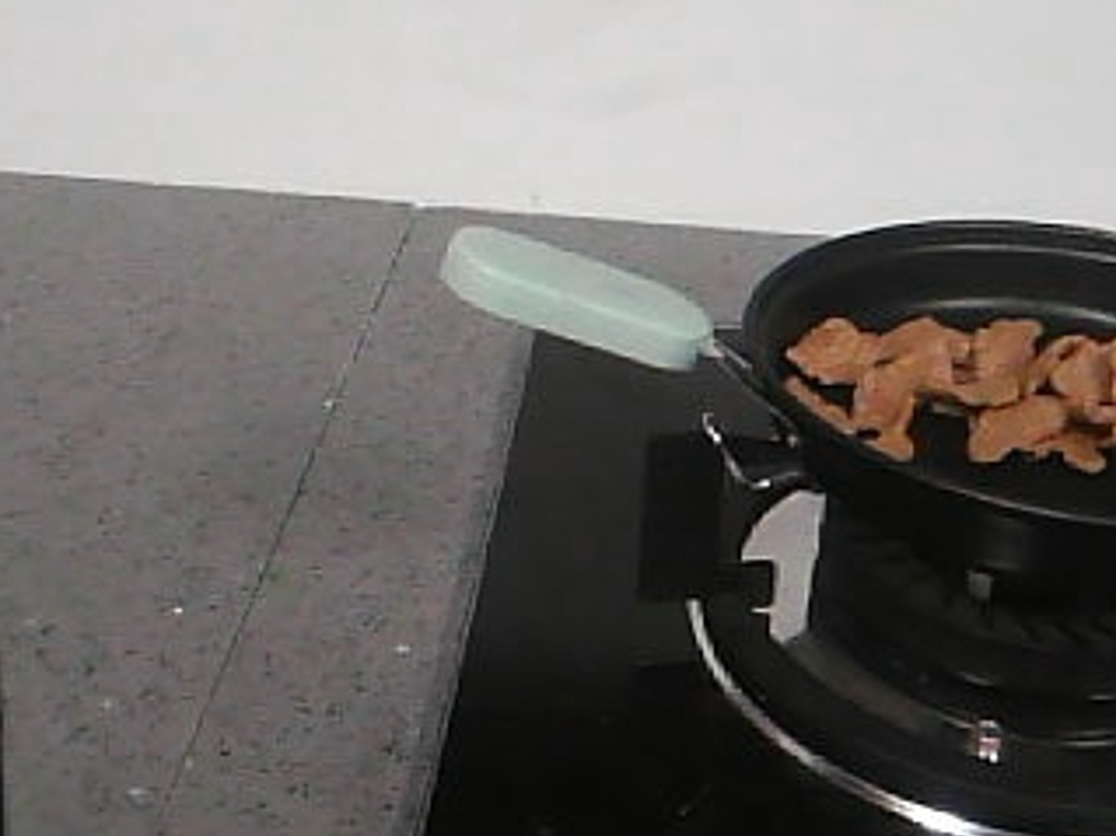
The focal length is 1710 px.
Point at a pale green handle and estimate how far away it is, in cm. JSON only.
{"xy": [533, 281], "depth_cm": 38.7}
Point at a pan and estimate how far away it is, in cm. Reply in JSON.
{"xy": [1068, 533], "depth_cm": 36.1}
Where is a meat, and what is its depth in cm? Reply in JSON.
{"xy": [1068, 400], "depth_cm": 43.8}
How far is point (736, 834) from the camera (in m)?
0.396
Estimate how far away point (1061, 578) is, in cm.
36.9
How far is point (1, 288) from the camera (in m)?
0.625
